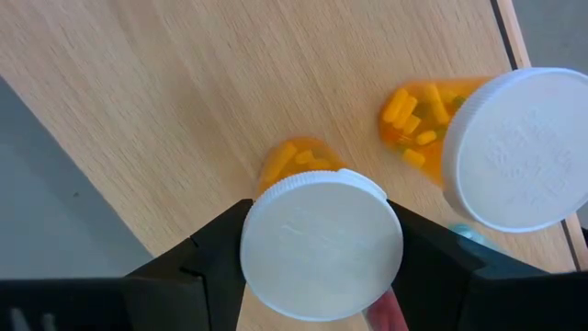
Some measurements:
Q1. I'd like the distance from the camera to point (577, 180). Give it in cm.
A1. Around 8.0 cm

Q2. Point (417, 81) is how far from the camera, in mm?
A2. Around 135 mm

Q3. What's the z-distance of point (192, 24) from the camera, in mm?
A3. Around 123 mm

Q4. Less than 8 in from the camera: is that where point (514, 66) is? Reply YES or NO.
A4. YES

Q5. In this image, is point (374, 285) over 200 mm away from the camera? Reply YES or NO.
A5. NO

